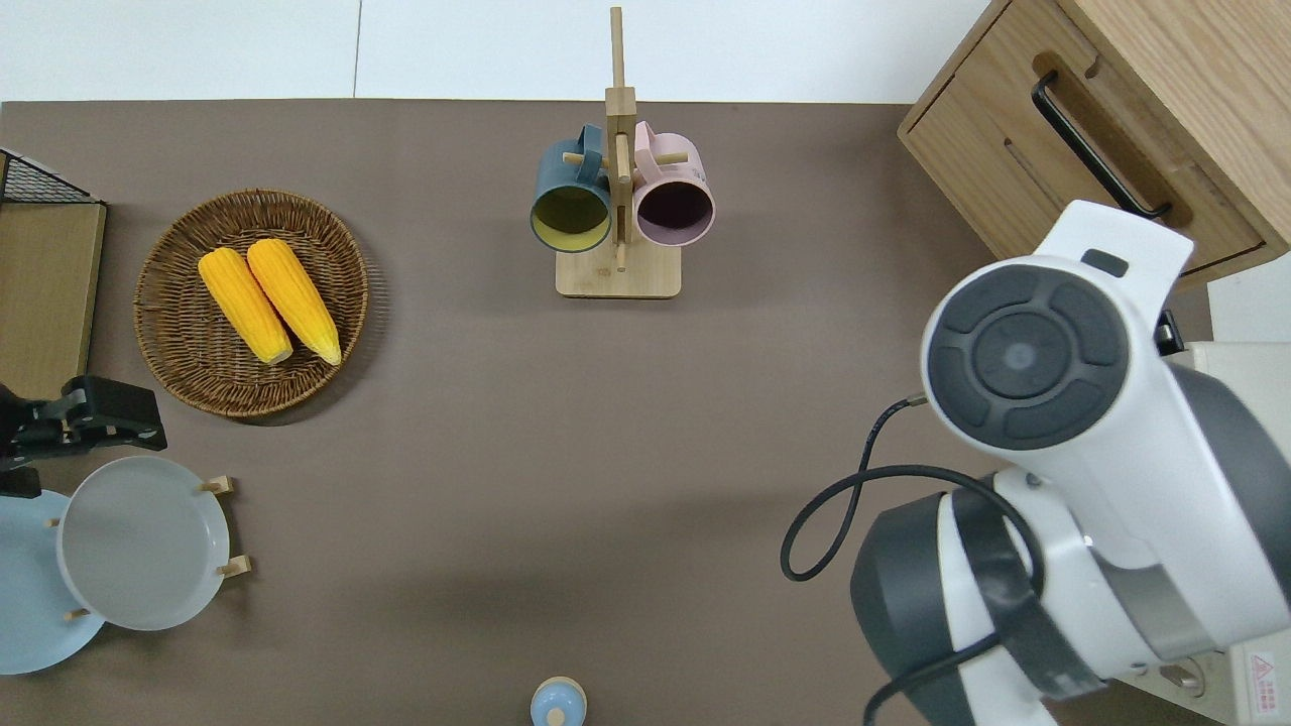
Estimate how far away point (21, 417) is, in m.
0.412
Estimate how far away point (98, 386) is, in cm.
43.8
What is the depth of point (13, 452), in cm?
42.6
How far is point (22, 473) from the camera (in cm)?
50.2
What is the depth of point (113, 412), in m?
0.441
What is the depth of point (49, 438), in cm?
43.6
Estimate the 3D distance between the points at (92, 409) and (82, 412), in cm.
0.5
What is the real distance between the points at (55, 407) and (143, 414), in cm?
5.1
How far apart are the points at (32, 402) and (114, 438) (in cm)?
5.4
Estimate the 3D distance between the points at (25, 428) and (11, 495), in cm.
11.6
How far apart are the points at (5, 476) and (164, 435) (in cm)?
10.0
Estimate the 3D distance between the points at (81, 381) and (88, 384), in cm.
0.4
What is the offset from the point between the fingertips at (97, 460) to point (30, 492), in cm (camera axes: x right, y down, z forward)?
-3.6, 2.1, -1.5
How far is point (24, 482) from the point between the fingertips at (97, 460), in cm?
4.5
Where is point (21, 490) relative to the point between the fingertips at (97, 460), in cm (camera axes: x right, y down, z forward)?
-3.6, 1.8, -2.2
